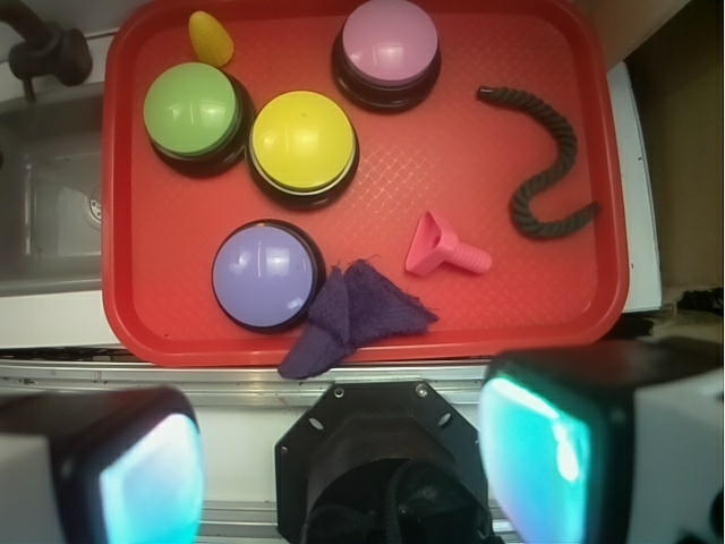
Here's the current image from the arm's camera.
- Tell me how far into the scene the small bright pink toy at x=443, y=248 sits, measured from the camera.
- approximately 10.0 inches
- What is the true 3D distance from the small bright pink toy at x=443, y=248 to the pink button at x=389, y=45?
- approximately 6.2 inches
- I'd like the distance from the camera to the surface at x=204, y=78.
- approximately 10.3 inches
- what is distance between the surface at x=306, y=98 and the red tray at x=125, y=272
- approximately 7.5 inches
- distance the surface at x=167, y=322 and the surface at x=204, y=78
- approximately 7.2 inches
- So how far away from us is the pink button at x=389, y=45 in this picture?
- approximately 10.7 inches
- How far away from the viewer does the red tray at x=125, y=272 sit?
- approximately 11.2 inches
